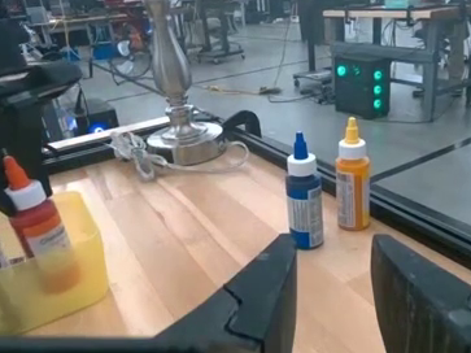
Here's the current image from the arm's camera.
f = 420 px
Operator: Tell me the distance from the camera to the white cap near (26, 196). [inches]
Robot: It's roughly 12.8 in from the lens.
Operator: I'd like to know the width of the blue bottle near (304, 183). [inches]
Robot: The blue bottle near (304, 183): about 1.3 in.
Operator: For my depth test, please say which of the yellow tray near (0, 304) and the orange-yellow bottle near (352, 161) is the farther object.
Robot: The orange-yellow bottle, it's more distant.
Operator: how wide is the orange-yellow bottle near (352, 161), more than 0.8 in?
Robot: yes
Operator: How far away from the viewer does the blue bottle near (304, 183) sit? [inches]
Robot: Roughly 15.7 in.
